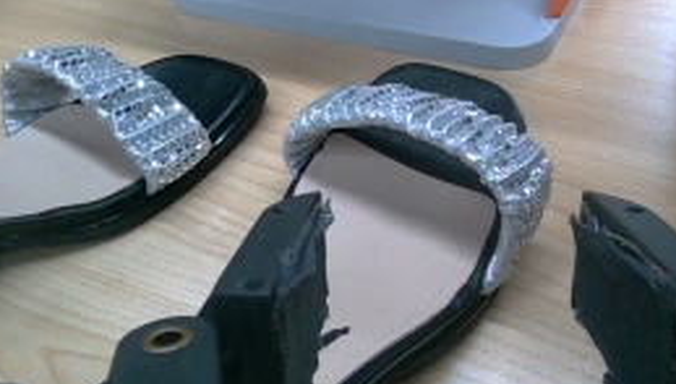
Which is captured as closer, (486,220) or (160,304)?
(486,220)

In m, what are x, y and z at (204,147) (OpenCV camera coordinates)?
(-0.053, -0.018, 0.240)

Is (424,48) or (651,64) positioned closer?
(651,64)

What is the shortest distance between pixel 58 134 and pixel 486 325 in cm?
20.0

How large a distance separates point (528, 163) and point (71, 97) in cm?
21.2

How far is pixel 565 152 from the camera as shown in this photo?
217mm

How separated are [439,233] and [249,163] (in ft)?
0.334

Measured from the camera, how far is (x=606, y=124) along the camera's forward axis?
224mm

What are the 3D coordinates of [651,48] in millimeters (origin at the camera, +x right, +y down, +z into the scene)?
(147, -68, 251)

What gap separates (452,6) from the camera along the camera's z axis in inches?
11.48

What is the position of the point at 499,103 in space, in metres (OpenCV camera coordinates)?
(0.062, -0.034, 0.212)

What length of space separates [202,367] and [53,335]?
0.168 metres

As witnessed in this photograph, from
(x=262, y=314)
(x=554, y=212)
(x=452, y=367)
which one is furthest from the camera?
(x=554, y=212)

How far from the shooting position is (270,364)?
73mm

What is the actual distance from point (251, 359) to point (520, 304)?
0.125 meters

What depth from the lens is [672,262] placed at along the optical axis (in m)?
0.072

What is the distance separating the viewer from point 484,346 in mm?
169

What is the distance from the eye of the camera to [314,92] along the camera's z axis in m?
0.277

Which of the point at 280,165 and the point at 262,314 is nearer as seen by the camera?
the point at 262,314

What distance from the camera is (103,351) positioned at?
0.197 metres

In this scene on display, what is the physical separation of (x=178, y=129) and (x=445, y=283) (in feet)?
0.413

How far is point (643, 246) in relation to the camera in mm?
77

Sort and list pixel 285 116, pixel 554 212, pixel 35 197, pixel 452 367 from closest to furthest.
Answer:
pixel 452 367 < pixel 554 212 < pixel 35 197 < pixel 285 116
